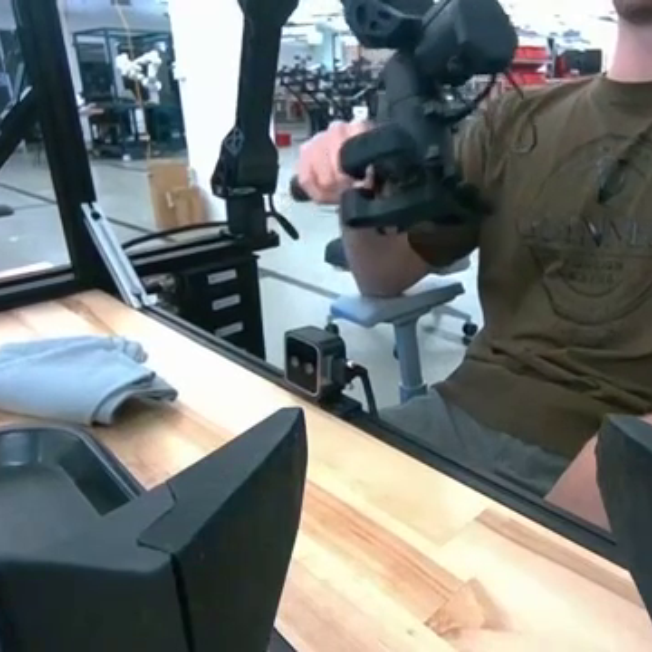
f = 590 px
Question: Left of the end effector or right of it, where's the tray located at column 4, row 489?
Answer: left

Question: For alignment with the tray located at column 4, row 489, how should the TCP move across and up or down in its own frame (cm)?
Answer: 26.0 centimeters left; 16.4 centimeters down

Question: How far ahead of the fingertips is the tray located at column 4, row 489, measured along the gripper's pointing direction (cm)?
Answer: 21.4 centimeters

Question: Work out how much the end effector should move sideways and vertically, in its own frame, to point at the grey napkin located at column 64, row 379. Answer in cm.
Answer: 26.6 centimeters left; 13.0 centimeters down

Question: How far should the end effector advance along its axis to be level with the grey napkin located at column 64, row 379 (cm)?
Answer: 30.8 centimeters

